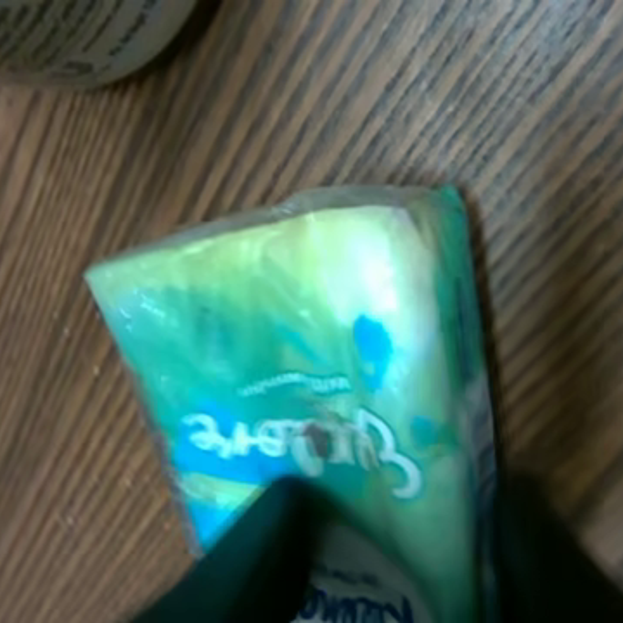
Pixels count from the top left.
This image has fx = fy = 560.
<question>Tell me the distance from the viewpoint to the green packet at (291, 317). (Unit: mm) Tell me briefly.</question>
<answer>Around 75 mm.</answer>
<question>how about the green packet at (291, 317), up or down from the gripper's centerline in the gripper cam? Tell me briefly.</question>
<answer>Needs to go up.</answer>
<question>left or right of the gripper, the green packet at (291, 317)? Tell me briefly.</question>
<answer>Looks like left.</answer>
